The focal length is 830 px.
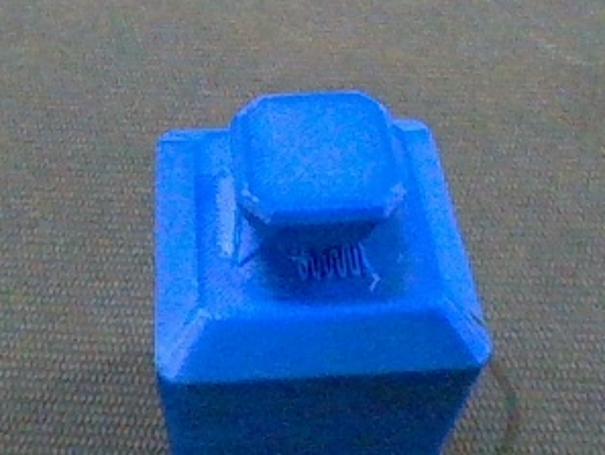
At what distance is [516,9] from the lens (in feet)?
0.886

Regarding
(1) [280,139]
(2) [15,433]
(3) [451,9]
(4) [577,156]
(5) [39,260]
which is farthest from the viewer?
(3) [451,9]

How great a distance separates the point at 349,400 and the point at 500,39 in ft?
0.584

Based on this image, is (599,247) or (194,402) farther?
(599,247)

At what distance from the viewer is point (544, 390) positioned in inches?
7.30

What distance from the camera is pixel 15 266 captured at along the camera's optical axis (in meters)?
0.196

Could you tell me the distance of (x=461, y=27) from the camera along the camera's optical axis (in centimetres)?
26.2

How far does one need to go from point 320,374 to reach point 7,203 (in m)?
0.132

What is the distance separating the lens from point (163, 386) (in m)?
0.105

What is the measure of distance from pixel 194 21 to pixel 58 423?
137 mm

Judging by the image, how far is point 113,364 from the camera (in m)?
0.181

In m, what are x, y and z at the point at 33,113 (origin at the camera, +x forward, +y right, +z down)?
(0.228, -0.076, -0.032)

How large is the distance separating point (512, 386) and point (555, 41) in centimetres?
12.3

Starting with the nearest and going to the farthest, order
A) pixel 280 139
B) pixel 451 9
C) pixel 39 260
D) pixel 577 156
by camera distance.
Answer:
pixel 280 139, pixel 39 260, pixel 577 156, pixel 451 9

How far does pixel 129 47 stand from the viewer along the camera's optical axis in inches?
9.73

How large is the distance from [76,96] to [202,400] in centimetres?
14.9

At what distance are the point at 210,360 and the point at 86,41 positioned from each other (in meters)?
0.172

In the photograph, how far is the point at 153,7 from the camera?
260 millimetres

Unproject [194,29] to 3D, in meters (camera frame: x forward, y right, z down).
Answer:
(0.255, -0.034, -0.062)

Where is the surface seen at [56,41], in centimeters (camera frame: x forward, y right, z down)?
(24.7, -7.6, -5.7)

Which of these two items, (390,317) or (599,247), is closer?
(390,317)

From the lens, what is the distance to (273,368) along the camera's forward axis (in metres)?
0.104
